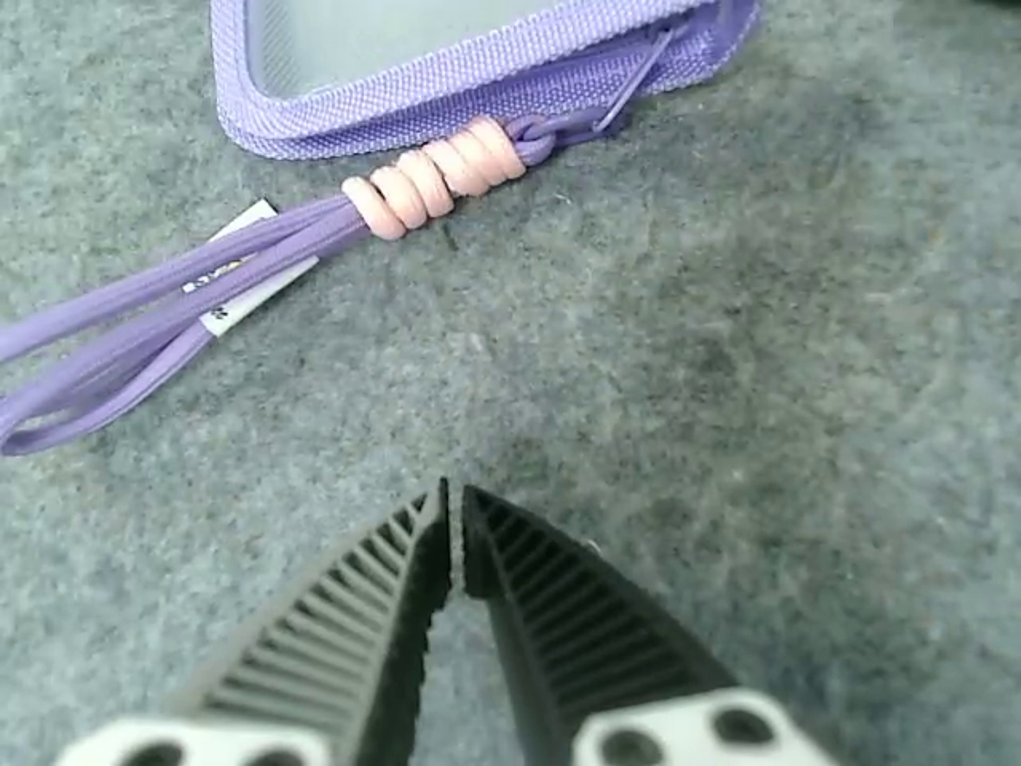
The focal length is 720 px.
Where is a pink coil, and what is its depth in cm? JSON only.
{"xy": [439, 171], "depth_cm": 16.3}
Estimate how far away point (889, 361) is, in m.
0.151
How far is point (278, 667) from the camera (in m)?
0.085
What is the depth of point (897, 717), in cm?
13.5
